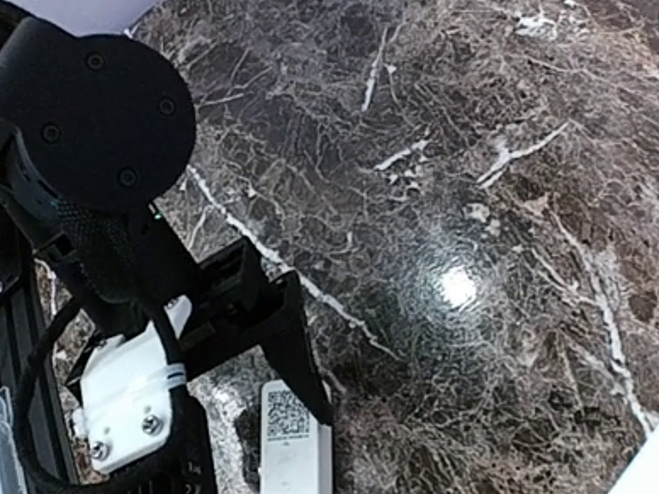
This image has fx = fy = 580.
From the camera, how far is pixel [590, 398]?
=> 10.5 inches
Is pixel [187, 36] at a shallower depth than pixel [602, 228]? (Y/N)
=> N
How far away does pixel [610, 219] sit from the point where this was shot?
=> 11.9 inches
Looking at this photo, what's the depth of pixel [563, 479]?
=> 10.0 inches
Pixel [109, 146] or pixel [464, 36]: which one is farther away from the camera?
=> pixel [464, 36]
